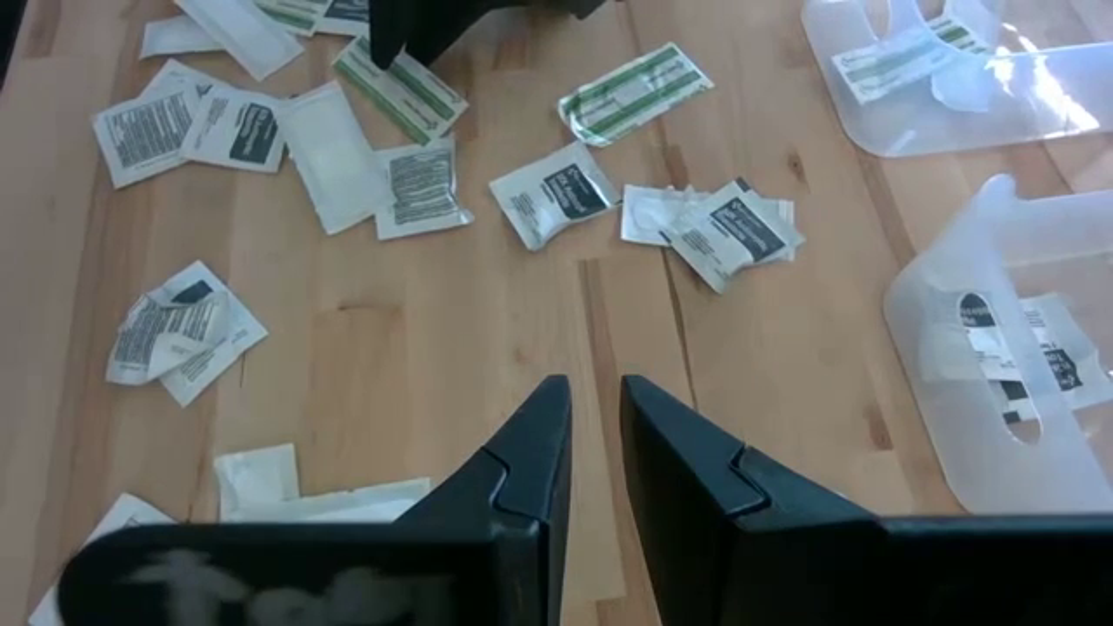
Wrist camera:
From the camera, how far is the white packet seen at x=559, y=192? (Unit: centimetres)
30.2 cm
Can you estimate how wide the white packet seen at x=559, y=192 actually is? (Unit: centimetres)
5.5 cm
